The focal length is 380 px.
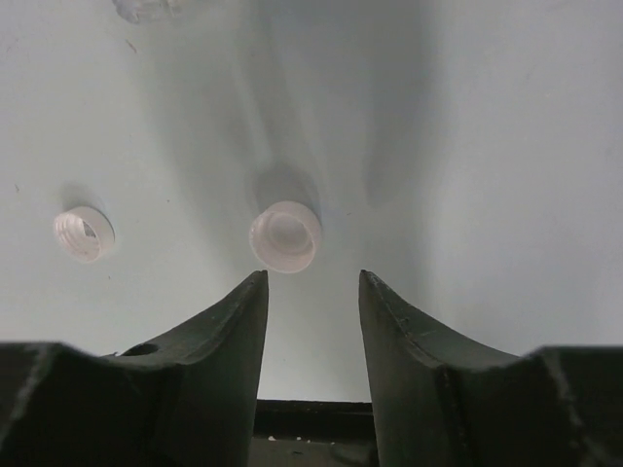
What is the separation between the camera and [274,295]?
8.00 inches

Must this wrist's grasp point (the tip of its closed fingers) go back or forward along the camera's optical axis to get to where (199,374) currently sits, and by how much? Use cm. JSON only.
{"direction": "back", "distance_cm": 8.7}

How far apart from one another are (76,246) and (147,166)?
81 mm

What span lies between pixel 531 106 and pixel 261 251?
0.419ft

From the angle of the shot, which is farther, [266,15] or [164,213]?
[164,213]

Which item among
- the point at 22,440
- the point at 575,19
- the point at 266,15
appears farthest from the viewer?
the point at 266,15

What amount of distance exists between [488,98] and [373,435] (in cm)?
20.0

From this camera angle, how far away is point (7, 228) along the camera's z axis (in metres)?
0.239

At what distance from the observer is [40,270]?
250 millimetres

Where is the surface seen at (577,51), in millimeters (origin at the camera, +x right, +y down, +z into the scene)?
(85, -60, 122)

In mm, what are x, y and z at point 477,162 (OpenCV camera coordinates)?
(62, -28, 146)

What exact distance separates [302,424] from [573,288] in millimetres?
181

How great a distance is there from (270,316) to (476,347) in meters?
0.148

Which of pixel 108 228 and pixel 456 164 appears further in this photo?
pixel 108 228

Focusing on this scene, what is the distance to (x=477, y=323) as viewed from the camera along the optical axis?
0.583 ft

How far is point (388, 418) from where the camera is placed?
0.285 feet

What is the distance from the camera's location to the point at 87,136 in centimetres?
19.0

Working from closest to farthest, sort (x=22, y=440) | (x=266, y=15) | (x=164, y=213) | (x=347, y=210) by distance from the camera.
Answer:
(x=22, y=440)
(x=266, y=15)
(x=347, y=210)
(x=164, y=213)

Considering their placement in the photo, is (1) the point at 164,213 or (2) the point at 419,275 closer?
(2) the point at 419,275

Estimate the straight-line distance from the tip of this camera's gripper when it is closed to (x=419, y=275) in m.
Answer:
0.055

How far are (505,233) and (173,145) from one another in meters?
0.152

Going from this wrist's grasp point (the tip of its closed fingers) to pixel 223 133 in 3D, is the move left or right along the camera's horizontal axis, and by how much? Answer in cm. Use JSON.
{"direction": "left", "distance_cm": 4.0}

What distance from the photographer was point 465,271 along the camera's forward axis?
167mm

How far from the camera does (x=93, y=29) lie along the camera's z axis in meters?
0.164

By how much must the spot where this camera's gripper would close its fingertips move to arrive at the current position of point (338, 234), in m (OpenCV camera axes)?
(0.012, -0.017, 0.027)

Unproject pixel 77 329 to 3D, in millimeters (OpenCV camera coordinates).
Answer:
(-170, 67, 268)

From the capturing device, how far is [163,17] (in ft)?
0.503
